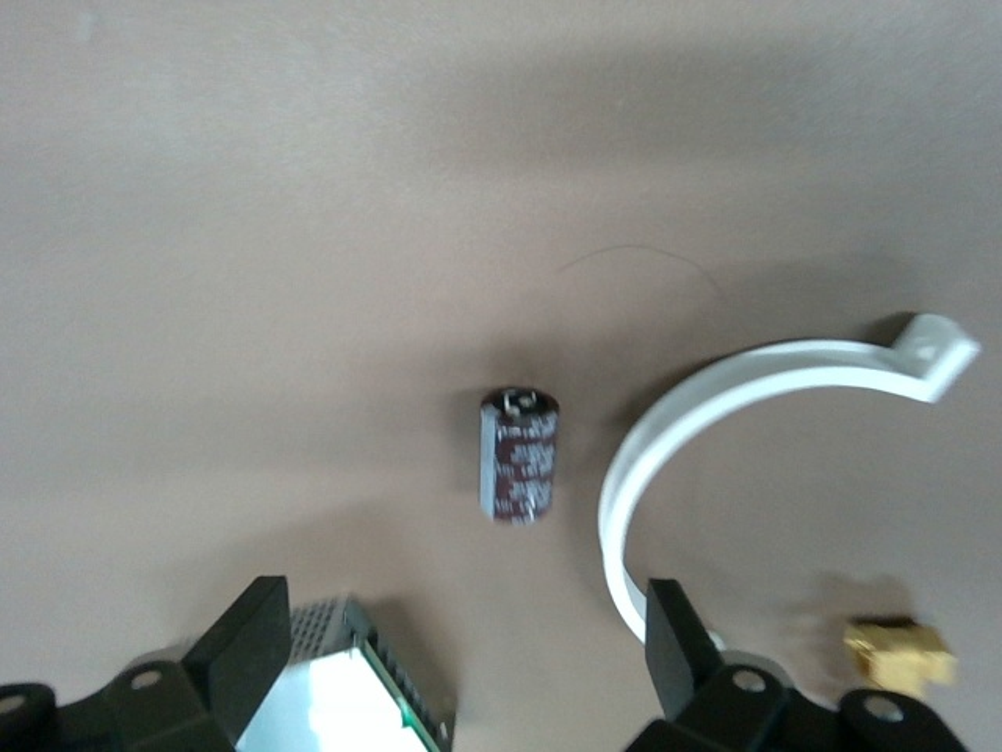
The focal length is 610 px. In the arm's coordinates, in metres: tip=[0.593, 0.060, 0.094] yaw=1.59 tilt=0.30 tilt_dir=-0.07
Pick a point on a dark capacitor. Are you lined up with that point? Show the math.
Dark capacitor: pixel (517, 414)
Where the gripper would land: (483, 470)
Offset right in the picture ≈ 0.013 m
Offset up in the picture ≈ 0.024 m
Picture right, in the arm's axes = (cos(yaw), sin(yaw)) = (cos(1.59), sin(1.59)) = (-0.019, 1.000)
Picture up, in the arm's axes = (-sin(yaw), cos(yaw)) = (-1.000, -0.019)
Move = offset right * picture right + offset up * picture up = 0.013 * (-0.019, 1.000) + 0.024 * (-1.000, -0.019) = (-0.024, 0.013) m
Target = tip + move = (0.593, 0.060) + (-0.024, 0.013) = (0.569, 0.073) m
Length of the move = sqrt((-0.024)^2 + 0.013^2) = 0.027 m
Lined up (within 0.02 m)? 0.027 >= 0.02, so no
